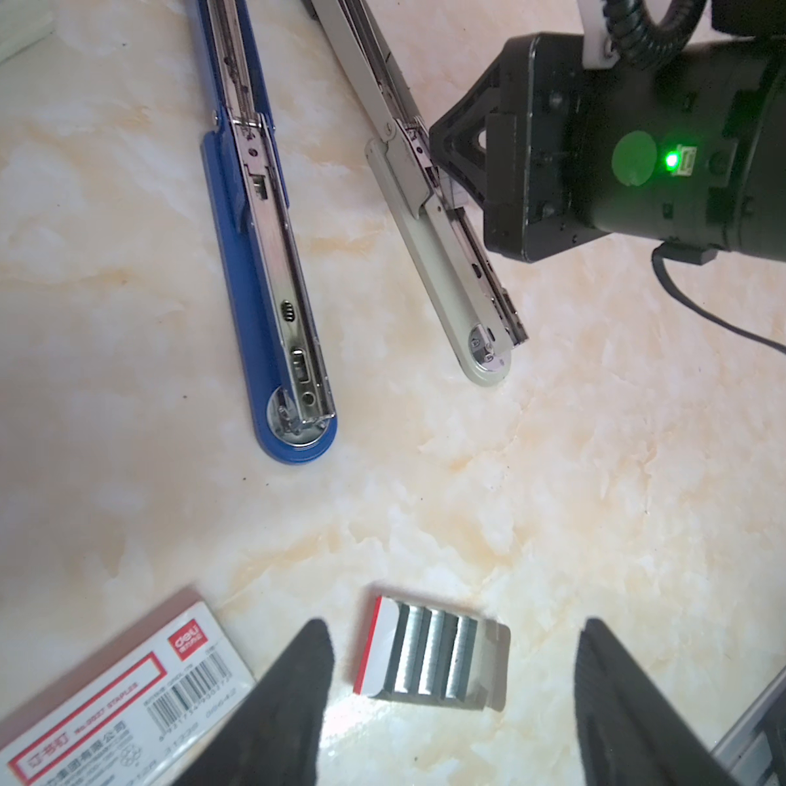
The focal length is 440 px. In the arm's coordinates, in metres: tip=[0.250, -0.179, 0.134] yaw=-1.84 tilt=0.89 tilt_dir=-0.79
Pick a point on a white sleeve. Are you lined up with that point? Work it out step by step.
White sleeve: pixel (125, 695)
Spot straight below the gripper: (297, 583)
Gap right in the image ~ -0.058 m
Gap up in the image ~ -0.030 m
Image right, in the arm's axes = (cos(yaw), sin(yaw)) = (cos(-1.84), sin(-1.84)) = (-0.266, -0.964)
Image up, in the arm's axes = (-sin(yaw), cos(yaw)) = (0.964, -0.266)
Move = gap right * image right + gap up * image up = -0.058 * (-0.266, -0.964) + (-0.030) * (0.964, -0.266) = (-0.013, 0.064) m
New position = tip + move = (0.250, -0.179) + (-0.013, 0.064) = (0.237, -0.115) m
Distance to move = sqrt((-0.013)**2 + 0.064**2) = 0.065 m
Lined up (within 0.02 m)? 0.065 >= 0.02, so no
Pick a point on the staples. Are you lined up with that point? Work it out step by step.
Staples: pixel (431, 657)
Spot straight below the gripper: (297, 583)
Gap right in the image ~ 0.066 m
Gap up in the image ~ -0.036 m
Image right, in the arm's axes = (cos(yaw), sin(yaw)) = (cos(-1.84), sin(-1.84)) = (-0.266, -0.964)
Image up, in the arm's axes = (-sin(yaw), cos(yaw)) = (0.964, -0.266)
Move = gap right * image right + gap up * image up = 0.066 * (-0.266, -0.964) + (-0.036) * (0.964, -0.266) = (-0.052, -0.054) m
New position = tip + move = (0.250, -0.179) + (-0.052, -0.054) = (0.198, -0.233) m
Distance to move = sqrt((-0.052)**2 + (-0.054)**2) = 0.075 m
Lined up (within 0.02 m)? 0.075 >= 0.02, so no
